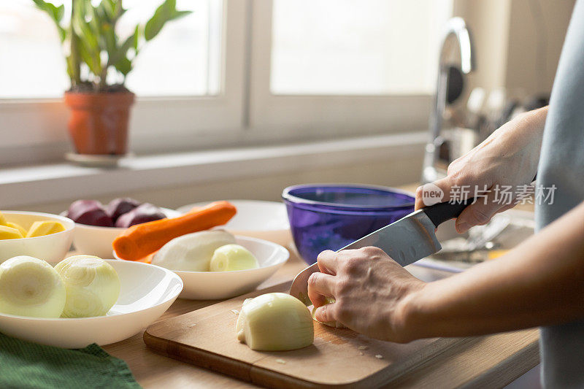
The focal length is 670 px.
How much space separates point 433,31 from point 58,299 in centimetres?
205

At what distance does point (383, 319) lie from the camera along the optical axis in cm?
64

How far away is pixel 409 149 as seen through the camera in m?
2.04

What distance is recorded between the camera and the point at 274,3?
5.71 feet

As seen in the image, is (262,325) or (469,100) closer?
(262,325)

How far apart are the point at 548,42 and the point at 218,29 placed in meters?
1.75

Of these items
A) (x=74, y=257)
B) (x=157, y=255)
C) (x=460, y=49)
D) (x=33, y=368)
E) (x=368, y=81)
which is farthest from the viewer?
(x=368, y=81)

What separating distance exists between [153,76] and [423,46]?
124 cm

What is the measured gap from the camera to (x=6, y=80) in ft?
4.22

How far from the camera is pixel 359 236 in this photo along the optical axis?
99cm

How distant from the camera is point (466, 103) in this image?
2547 millimetres

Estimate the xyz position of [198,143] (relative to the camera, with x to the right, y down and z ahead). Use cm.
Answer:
(-23, -12, 162)

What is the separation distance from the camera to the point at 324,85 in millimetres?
2031

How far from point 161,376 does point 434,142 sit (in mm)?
1099

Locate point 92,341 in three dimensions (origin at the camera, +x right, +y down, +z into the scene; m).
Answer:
(-0.21, 0.15, 0.70)

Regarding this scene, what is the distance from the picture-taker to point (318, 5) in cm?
195

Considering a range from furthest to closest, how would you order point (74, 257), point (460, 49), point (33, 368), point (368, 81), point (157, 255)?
point (368, 81) → point (460, 49) → point (157, 255) → point (74, 257) → point (33, 368)

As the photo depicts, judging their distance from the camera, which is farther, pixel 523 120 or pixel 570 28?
pixel 523 120

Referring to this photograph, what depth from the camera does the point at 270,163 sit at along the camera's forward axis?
158 cm

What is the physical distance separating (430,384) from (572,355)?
14 cm

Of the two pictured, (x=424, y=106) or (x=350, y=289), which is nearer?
(x=350, y=289)

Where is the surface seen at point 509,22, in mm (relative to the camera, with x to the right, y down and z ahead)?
(818, -647, 2502)

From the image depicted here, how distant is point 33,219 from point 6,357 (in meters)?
0.33
